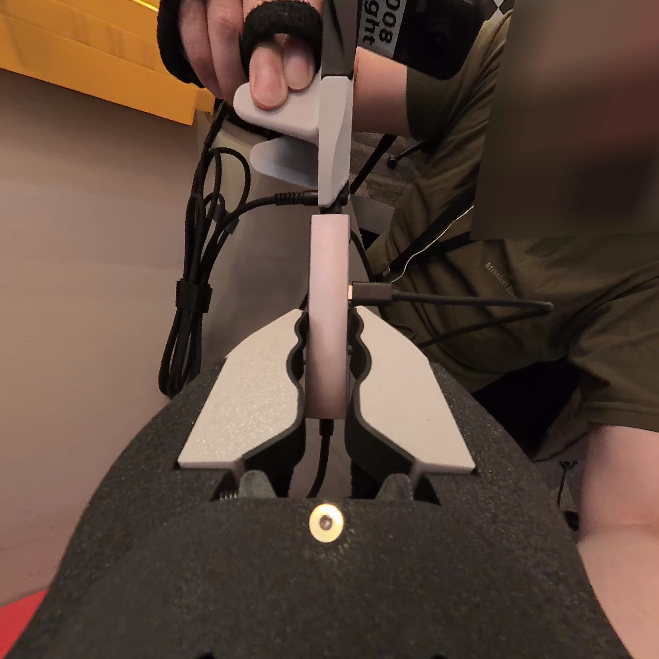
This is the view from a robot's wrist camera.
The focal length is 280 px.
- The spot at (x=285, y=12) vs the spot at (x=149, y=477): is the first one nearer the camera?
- no
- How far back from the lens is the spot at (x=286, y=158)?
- around 0.175 m
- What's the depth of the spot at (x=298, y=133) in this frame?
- around 0.135 m
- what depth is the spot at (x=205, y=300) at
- around 0.179 m
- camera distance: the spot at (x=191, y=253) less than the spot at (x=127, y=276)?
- yes
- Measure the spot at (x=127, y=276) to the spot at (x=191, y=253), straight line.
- around 0.125 m
